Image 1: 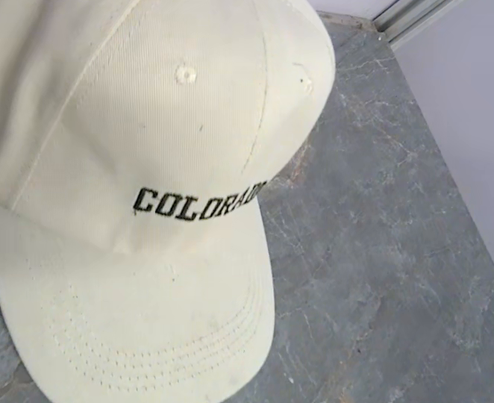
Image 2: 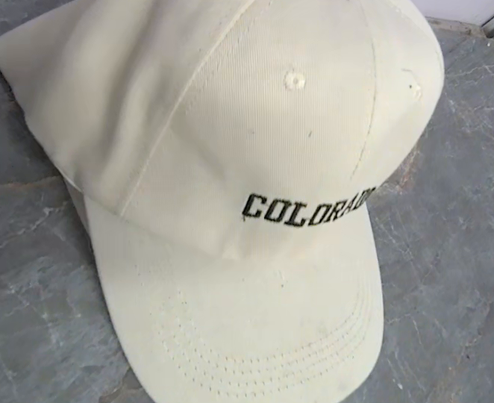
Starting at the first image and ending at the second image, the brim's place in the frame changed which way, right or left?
right
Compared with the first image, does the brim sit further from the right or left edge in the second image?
left
